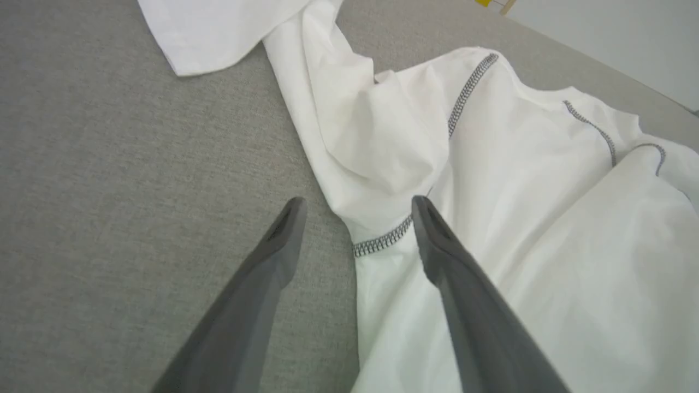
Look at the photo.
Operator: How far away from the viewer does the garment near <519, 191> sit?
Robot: The photo places the garment near <519, 191> at a depth of 18.4 centimeters.
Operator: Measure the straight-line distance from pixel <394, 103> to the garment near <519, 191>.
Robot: Measured point to point, pixel <394, 103> and the garment near <519, 191> are 11.2 centimeters apart.
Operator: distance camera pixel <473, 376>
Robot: From where the picture was taken, pixel <473, 376> is about 5.5 centimeters away.
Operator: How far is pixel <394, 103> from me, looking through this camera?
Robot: The range from the camera to pixel <394, 103> is 14.7 centimeters.
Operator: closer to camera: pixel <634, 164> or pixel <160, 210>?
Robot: Between pixel <634, 164> and pixel <160, 210>, the one that comes first in depth is pixel <160, 210>.
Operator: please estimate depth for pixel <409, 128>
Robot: Seen from the camera, pixel <409, 128> lies at a depth of 14.4 centimeters.
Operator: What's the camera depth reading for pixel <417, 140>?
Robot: The distance from the camera to pixel <417, 140> is 14.3 centimeters.
